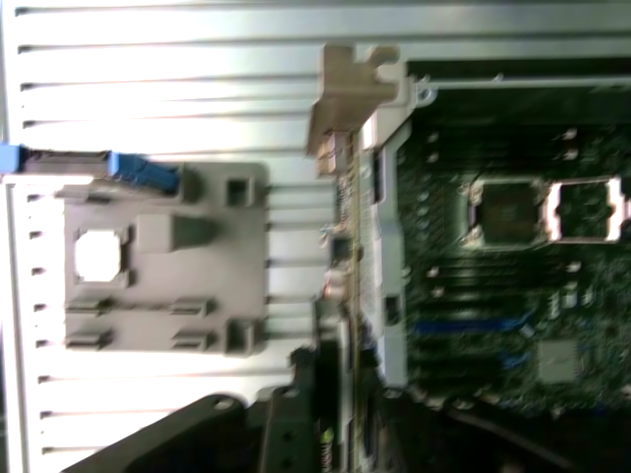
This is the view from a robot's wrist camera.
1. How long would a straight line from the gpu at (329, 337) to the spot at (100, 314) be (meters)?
It's about 0.38 metres.
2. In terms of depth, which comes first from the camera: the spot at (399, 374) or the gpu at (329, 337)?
The gpu at (329, 337) is nearer the lens.
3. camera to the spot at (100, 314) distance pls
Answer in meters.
Approximately 0.43 metres.
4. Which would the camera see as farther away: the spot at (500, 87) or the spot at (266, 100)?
the spot at (266, 100)
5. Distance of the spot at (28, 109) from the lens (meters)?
Estimated at 0.44 metres.
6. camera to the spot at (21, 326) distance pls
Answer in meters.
Estimated at 0.44 metres.
